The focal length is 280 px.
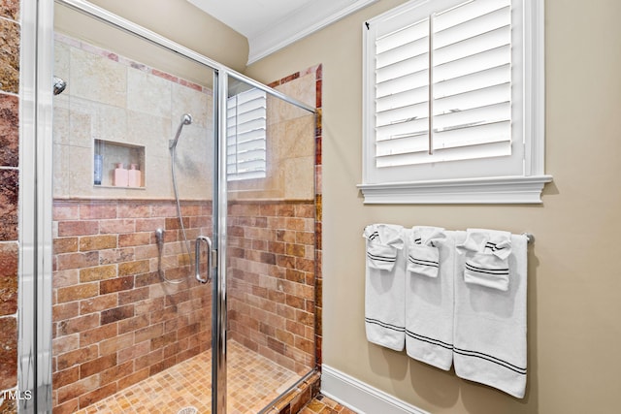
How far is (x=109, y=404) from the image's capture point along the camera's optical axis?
1.31 m

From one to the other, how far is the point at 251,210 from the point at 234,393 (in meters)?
0.87

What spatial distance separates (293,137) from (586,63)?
4.11ft

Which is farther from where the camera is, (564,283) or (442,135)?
(442,135)

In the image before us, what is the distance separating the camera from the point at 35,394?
0.75 meters

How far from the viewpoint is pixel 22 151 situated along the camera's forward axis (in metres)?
0.68

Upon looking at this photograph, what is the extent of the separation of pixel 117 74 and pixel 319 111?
3.35 ft

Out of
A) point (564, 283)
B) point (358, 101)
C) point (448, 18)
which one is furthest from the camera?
point (358, 101)

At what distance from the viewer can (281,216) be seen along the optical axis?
1561mm

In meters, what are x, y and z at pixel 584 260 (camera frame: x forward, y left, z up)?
(1.01, -0.99, -0.19)

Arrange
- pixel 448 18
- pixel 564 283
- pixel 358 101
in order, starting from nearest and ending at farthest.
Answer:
pixel 564 283 < pixel 448 18 < pixel 358 101

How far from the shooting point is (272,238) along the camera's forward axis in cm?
151

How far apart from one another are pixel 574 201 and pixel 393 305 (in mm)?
827

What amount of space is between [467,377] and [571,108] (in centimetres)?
112

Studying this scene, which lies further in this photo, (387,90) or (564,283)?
(387,90)

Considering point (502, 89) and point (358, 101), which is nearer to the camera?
point (502, 89)

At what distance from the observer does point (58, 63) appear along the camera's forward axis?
3.06ft

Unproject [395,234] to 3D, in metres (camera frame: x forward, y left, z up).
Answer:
(1.36, -0.41, -0.13)

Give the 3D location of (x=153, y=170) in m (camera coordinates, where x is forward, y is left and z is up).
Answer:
(1.29, 0.72, 0.17)

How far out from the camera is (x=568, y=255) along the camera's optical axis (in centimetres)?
103

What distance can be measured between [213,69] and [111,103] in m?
0.44

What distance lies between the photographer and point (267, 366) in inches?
59.4

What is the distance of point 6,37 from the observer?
0.63 metres
